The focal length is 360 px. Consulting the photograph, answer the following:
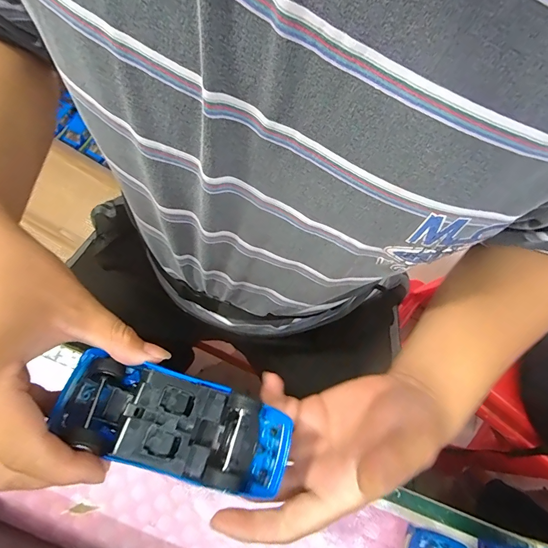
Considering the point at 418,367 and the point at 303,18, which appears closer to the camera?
the point at 303,18

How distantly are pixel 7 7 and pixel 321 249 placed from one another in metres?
0.267

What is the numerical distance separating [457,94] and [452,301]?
0.682ft

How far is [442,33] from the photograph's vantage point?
0.147 metres

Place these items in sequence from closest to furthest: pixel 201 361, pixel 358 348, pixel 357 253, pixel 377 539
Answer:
pixel 357 253 < pixel 377 539 < pixel 358 348 < pixel 201 361

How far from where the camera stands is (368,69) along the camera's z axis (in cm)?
16.1

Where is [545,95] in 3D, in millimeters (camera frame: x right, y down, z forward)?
(122, -80, 163)

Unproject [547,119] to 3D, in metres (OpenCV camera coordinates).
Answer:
(0.128, -0.072, 0.170)

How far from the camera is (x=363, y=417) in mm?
251

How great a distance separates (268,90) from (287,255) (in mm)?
124

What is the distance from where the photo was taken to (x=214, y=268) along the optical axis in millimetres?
312

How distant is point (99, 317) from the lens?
0.204m

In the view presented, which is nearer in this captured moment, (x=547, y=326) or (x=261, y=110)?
(x=261, y=110)

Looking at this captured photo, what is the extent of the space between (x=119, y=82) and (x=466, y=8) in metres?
0.164

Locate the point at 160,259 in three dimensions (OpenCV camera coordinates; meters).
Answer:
(-0.108, -0.014, 0.346)

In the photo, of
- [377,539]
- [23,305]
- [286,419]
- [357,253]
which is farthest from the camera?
[377,539]

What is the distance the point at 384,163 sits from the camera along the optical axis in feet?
0.625

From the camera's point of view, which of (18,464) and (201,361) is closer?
(18,464)

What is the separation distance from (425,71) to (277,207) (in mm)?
113

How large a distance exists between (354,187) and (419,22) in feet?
0.265

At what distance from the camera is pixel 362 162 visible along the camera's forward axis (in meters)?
0.193

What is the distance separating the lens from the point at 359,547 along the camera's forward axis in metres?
0.316

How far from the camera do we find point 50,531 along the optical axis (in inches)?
11.97
